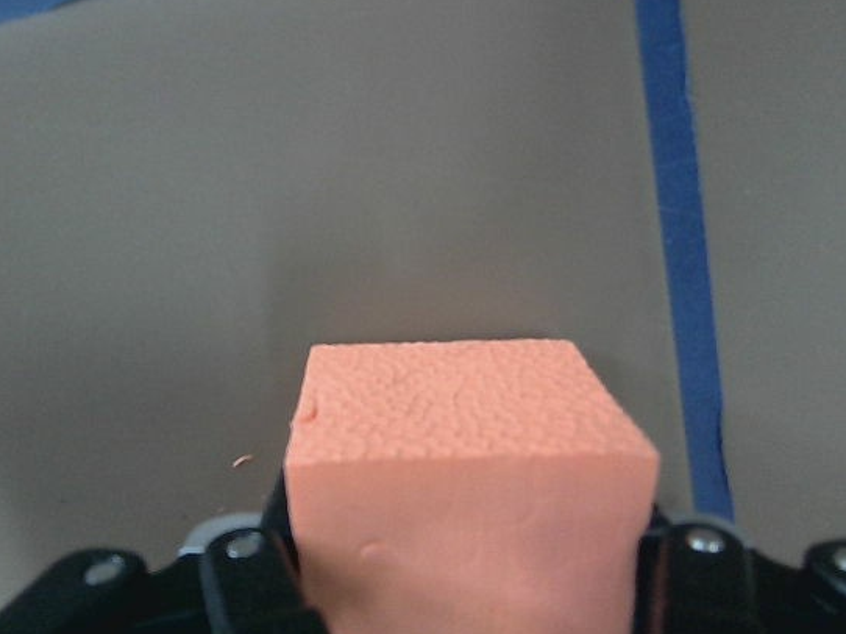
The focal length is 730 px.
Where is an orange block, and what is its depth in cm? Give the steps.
Position in the image: (470, 481)
Endpoints: (289, 509), (650, 509)
Span in the image = 650 - 289 = 361 px
Physical span ~ 5.6 cm
Depth = focal length * physical span / span in the image = 730 * 5.6 / 361 = 11.3 cm
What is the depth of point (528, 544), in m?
0.114
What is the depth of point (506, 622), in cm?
11.7
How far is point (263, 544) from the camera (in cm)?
11.3
